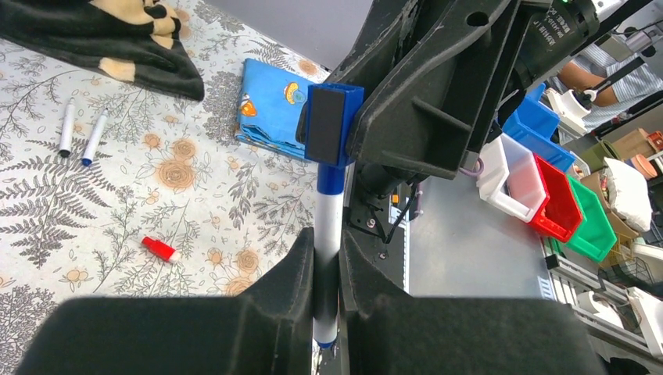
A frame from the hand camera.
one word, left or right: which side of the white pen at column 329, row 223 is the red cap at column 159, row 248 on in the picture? left
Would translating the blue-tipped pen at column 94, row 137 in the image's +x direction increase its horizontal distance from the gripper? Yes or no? no
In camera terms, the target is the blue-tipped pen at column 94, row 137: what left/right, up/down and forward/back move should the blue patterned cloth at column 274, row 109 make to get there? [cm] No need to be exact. 18 centimeters to the left, then 7 centimeters down, then 15 centimeters back
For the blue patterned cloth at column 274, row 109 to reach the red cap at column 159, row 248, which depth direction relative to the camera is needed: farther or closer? closer
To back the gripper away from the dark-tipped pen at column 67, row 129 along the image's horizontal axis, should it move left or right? right
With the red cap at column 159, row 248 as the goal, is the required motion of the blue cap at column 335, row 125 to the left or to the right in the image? left
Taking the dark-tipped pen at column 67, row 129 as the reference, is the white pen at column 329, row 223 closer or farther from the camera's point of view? closer
